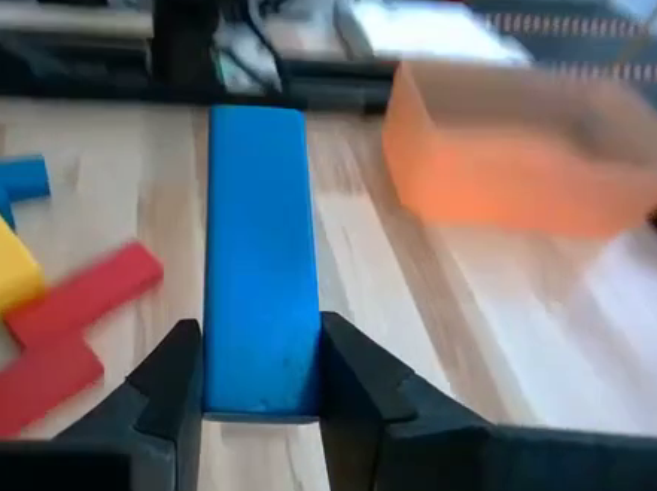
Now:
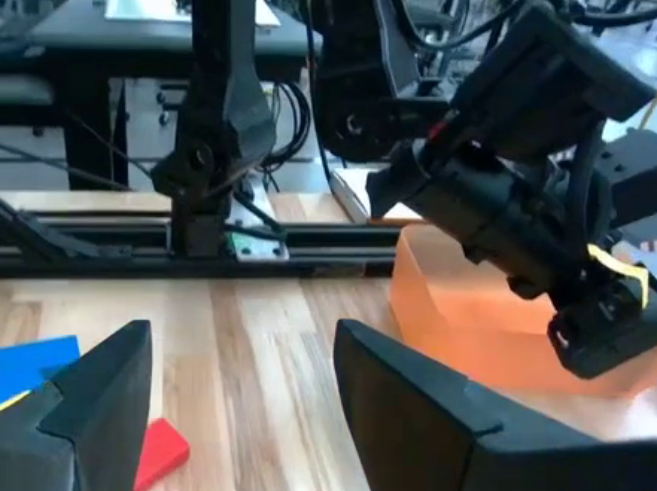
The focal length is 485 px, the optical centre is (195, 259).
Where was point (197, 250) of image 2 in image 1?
[180, 71]
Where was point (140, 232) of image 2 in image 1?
[115, 51]
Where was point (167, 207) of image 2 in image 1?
[148, 26]
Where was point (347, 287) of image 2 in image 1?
[341, 123]
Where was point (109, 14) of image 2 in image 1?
out of view
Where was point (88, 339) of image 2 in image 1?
[58, 165]
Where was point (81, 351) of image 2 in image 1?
[49, 174]
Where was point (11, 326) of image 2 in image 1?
out of view
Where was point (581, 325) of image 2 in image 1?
moved
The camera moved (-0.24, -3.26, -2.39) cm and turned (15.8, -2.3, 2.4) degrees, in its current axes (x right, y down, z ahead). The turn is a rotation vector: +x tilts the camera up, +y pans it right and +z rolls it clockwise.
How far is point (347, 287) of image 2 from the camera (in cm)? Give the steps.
Same point in image 1: (341, 123)
Lens distortion: small
Without the rotation = (341, 123) rotated by (-15.8, 2.3, -2.4) degrees = (353, 253)
Shift in y = 253 − 287 = -34 px
Pixels from centre = 253 − 259 = -6 px
Depth = (focal length × move down − pixels from centre × move ahead) ÷ shift = (485 × (-3.26) − (-6) × (-2.39)) ÷ (-34) = (-1581.1 − 14.34) ÷ (-34) = -1595.44 ÷ (-34) = 46.9 cm
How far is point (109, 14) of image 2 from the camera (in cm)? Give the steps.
Same point in image 1: out of view, so can't triangulate
Depth ≈ 80.3 cm
